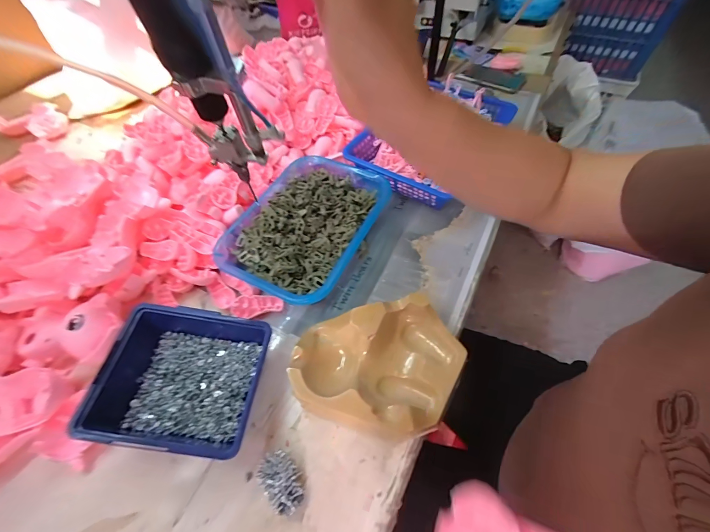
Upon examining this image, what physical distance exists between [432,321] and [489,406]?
268 mm

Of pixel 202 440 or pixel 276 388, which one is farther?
pixel 276 388

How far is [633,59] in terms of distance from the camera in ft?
3.60

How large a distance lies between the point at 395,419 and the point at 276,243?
278 mm

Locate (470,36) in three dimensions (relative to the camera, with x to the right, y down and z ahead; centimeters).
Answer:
(30.2, -59.9, 83.0)

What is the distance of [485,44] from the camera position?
82.5 centimetres

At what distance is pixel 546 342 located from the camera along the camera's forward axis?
1089mm

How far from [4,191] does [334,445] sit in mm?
722

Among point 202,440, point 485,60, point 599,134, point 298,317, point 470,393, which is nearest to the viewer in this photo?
point 202,440

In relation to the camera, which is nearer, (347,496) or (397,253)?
(347,496)

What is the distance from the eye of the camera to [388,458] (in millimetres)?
342

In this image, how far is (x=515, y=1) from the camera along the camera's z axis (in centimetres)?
77.1

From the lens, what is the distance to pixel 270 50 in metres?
0.63

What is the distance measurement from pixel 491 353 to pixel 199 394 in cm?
47.2

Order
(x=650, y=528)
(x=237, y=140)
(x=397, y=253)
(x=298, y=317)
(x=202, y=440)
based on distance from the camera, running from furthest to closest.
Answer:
1. (x=397, y=253)
2. (x=298, y=317)
3. (x=202, y=440)
4. (x=237, y=140)
5. (x=650, y=528)

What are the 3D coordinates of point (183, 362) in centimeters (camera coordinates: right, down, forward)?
(-21.0, 12.0, 38.8)

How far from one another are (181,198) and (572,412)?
0.56m

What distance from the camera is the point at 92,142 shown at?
679 mm

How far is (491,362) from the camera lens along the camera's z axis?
1.848 ft

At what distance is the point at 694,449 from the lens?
0.561 feet

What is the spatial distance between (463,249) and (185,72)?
1.335 ft

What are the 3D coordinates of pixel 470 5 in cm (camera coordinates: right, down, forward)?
(28.5, -64.3, 78.3)
